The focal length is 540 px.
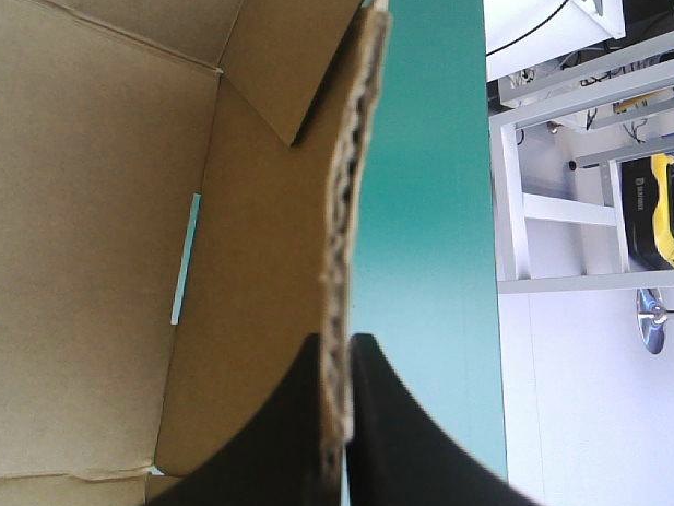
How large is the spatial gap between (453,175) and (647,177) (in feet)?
5.43

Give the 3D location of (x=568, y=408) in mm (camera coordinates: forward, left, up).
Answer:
(1896, -794, -531)

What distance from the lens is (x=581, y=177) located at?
1988 mm

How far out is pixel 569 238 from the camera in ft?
6.43

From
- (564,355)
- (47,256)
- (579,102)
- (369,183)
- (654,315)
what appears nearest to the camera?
(47,256)

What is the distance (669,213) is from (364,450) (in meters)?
2.00

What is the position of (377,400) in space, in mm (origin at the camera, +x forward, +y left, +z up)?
(90, -7, -24)

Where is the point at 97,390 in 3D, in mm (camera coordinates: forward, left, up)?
(215, 93, -54)

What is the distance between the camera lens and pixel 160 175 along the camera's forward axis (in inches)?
9.12

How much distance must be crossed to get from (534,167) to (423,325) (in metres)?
1.52

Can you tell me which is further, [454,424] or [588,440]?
[588,440]

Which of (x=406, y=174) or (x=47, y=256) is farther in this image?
(x=406, y=174)

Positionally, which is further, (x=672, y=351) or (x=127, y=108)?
(x=672, y=351)

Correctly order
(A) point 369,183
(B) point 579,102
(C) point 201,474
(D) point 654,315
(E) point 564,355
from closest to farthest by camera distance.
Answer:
(C) point 201,474, (A) point 369,183, (B) point 579,102, (E) point 564,355, (D) point 654,315

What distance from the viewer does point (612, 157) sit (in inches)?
71.91

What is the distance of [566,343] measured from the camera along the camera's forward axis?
6.364 feet

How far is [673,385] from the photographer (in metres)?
2.62

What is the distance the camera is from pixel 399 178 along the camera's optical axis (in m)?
0.39

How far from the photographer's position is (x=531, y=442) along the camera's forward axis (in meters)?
1.72

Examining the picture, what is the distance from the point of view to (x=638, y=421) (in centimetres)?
229.2

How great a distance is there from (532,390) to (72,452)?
174.2cm

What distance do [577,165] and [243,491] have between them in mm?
2095

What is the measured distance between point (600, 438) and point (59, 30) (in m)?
2.25
